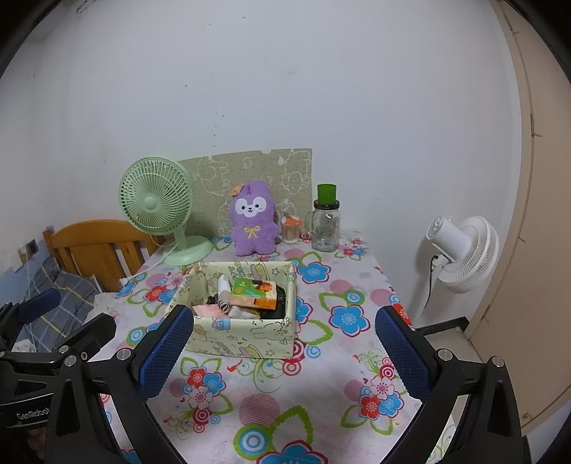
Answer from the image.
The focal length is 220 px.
depth of the spot at <291, 132> (m) ... 0.605
depth at the spot at <328, 290> (m) ... 0.479
extra camera distance the spot at <215, 162> compared to the spot at <288, 364> (m) ... 0.332
sensor-to-spot at <296, 355> distance (m) ... 0.332
